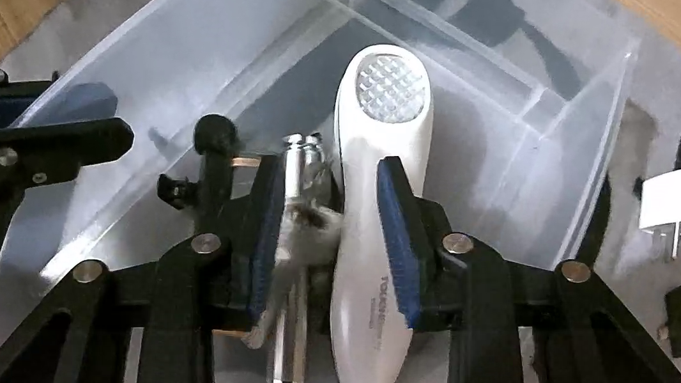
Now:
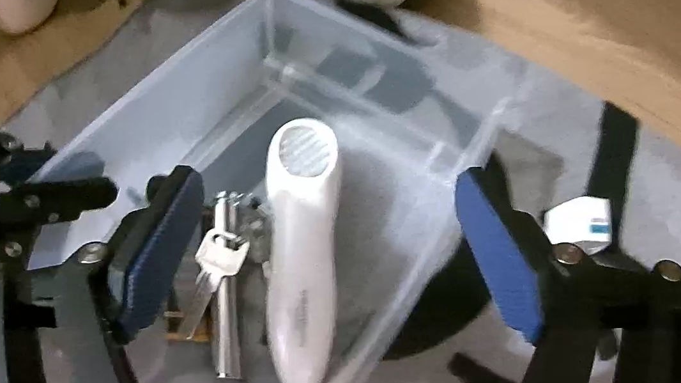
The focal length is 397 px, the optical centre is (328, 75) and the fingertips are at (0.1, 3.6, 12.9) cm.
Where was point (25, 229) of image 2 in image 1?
[2, 198]
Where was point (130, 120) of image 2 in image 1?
[152, 41]
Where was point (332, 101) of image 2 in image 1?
[411, 26]
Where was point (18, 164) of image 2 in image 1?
out of view
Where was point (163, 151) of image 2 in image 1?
[198, 82]
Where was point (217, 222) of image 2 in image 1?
[289, 178]
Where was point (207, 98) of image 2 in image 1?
[255, 15]
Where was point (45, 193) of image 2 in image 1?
[28, 143]
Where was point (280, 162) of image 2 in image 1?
[356, 100]
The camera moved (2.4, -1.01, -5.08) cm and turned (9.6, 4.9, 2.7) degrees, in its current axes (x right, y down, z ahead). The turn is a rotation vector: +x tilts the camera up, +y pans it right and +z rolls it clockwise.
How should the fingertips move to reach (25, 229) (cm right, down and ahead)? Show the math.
In image 1: (2, 198)
Lens distortion: significant, but it mostly cancels in the depth
Corrected for the turn = (2, 198) rotated by (-9.6, -4.9, -2.7) degrees = (-80, 309)
Parallax in x = -80 - 25 = -105 px
Pixels from centre = -80 - 328 = -408 px
Depth = (focal length * move right - pixels from centre * move ahead) / parallax = (397 * 2.4 - (-408) * (-5.08)) / (-105) = (952.8 - 2072.64) / (-105) = -1119.84 / (-105) = 10.7 cm
Right of the camera ~ -11.3 cm
Down from the camera ~ 5.7 cm
From the fingertips = (right, down, depth) - fingertips = (-11.3, 5.7, 10.7) - (0.1, 3.6, 12.9) = (-11.4, 2.1, -2.2) cm
Between the fingers? no
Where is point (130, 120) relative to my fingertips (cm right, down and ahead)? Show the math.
In image 1: (152, 41)
Lens distortion: too large to triangulate
Depth by eye ~ 18.2 cm
Right of the camera ~ -10.1 cm
Down from the camera ~ 2.3 cm
From the fingertips = (right, down, depth) - fingertips = (-10.1, 2.3, 18.2) - (0.1, 3.6, 12.9) = (-10.2, -1.3, 5.3) cm
Between the fingers? no
